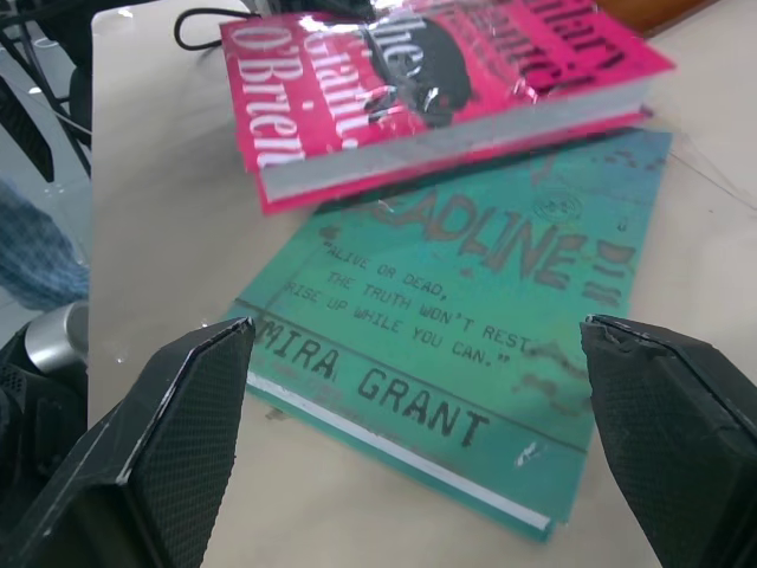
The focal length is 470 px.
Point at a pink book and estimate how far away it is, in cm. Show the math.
Pixel: (348, 107)
Edges: (236, 120), (652, 50)
Span in pixels = sqrt((652 - 236)^2 + (120 - 50)^2) = 422 px
True span ≈ 22.7 cm
Distance from the camera = focal length * true span / span in pixels = 470 * 22.7 / 422 = 25.3 cm
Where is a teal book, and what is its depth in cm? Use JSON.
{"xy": [419, 312], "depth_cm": 20.8}
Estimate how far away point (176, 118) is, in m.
0.39
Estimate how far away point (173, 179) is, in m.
0.33
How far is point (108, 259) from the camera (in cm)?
28.5
